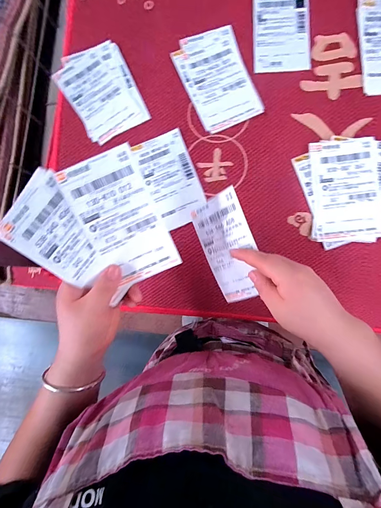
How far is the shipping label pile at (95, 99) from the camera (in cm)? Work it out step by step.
Edge pixels: (79, 52), (122, 132)
Physical span ~ 13.4 cm
Span in the image = sqrt((122 - 79)**2 + (132 - 52)**2) = 91 px
Focal length ~ 260 px
Depth = focal length * physical span / span in the image = 260 * 13.4 / 91 = 38.3 cm
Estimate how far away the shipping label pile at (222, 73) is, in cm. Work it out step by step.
Edge pixels: (198, 34), (235, 125)
Physical span ~ 14.0 cm
Span in the image = sqrt((235 - 198)**2 + (125 - 34)**2) = 98 px
Depth = focal length * physical span / span in the image = 260 * 14.0 / 98 = 37.1 cm
